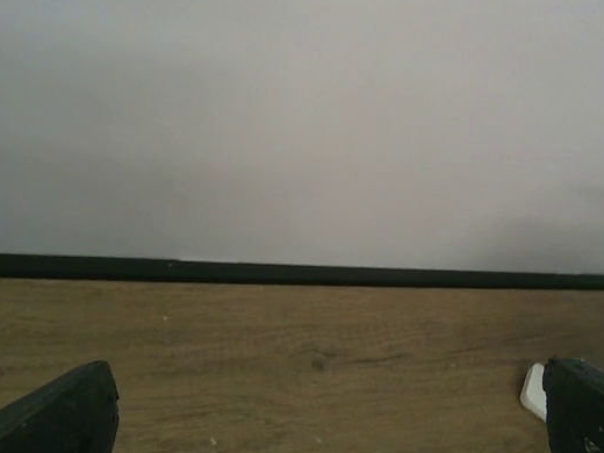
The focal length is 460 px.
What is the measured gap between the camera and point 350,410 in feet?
1.381

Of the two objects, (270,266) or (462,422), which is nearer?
(462,422)

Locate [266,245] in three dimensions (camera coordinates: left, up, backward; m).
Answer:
(0.039, -0.021, -0.511)

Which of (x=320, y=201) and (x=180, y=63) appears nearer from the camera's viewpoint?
(x=180, y=63)

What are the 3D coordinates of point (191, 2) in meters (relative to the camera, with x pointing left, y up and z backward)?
(0.074, 0.150, -0.307)

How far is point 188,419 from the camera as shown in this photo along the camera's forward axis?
0.379m

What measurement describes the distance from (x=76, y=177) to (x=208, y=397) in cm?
22.2

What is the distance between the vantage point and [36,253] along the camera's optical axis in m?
0.464

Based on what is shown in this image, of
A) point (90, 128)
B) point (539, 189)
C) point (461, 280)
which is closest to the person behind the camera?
point (90, 128)

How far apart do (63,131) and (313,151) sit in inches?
8.12

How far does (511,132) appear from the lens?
439mm

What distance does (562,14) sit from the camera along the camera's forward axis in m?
0.350

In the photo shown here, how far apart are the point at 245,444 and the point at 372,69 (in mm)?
324

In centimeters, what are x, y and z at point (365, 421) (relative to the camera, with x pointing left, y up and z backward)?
(-5.9, -17.9, -41.7)

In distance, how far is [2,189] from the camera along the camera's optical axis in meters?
0.400

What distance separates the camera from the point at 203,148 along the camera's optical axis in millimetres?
399

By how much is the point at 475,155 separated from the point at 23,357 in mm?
447

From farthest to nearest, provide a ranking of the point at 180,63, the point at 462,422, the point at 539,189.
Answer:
the point at 539,189 > the point at 462,422 > the point at 180,63

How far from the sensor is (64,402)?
8.0cm

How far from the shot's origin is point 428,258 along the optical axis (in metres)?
0.581

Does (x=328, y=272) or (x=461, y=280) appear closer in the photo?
(x=328, y=272)

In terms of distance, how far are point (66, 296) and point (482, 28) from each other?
426 mm

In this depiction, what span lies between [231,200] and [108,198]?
0.112m
